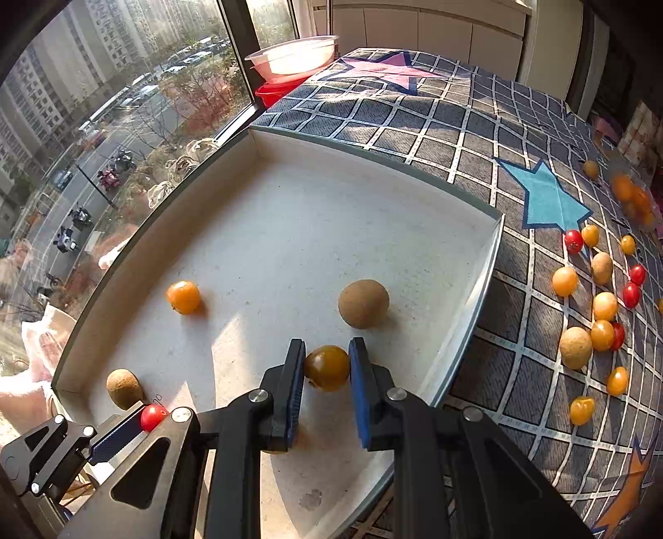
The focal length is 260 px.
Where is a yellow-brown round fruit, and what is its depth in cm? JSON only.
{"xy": [327, 368], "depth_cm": 10.7}
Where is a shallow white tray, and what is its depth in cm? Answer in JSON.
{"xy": [485, 265], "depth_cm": 11.5}
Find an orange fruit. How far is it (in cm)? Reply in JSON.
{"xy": [182, 297], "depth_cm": 13.6}
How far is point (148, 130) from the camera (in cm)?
69.7
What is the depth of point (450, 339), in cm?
12.2
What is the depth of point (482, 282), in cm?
10.8
